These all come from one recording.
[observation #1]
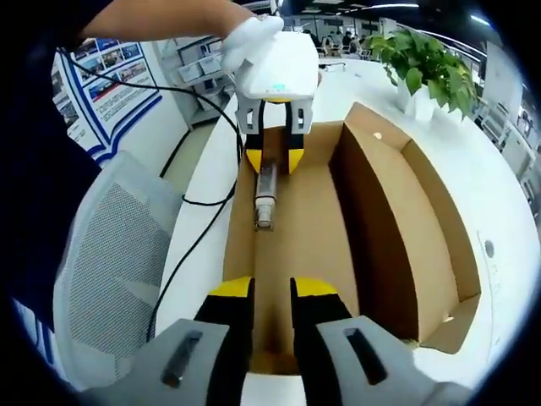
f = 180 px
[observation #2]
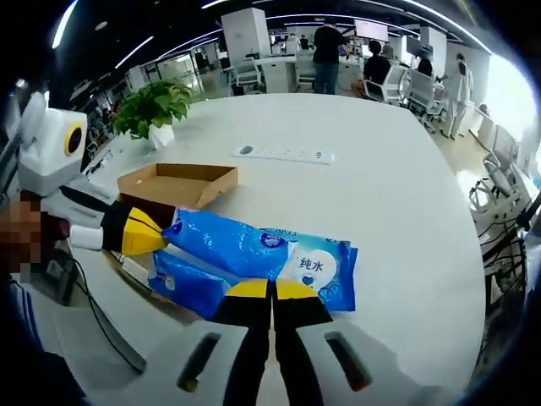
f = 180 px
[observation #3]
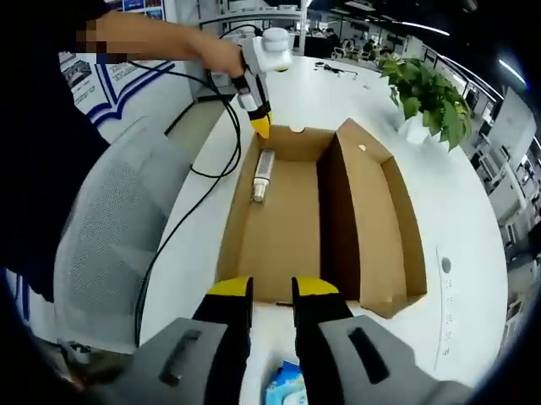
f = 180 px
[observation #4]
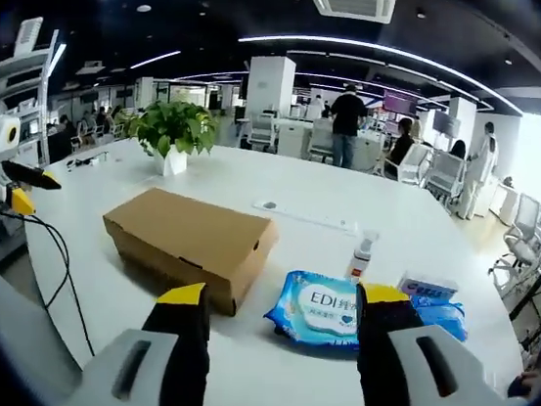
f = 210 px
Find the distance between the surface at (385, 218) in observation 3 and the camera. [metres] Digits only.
0.249

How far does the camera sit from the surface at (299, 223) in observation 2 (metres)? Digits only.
0.331

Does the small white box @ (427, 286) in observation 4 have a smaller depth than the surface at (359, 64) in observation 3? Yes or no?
Yes

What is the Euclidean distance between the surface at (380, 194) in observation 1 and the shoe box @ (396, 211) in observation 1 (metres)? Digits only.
0.027

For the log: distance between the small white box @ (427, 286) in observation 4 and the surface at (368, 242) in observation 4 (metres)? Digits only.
0.144

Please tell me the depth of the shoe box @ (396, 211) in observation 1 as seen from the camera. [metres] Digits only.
0.137

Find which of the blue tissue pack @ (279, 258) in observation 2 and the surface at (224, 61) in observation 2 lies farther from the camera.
surface at (224, 61) in observation 2

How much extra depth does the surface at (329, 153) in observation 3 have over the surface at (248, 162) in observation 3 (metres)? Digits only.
0.053

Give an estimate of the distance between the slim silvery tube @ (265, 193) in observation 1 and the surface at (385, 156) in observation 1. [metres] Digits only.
0.187

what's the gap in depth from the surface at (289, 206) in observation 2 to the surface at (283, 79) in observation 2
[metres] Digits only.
2.124

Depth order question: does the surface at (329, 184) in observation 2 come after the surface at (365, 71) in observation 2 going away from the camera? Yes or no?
No

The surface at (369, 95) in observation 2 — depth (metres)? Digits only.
1.819

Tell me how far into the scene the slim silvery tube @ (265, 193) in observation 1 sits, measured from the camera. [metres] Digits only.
0.253

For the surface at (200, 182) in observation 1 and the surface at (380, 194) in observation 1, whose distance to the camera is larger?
surface at (200, 182) in observation 1

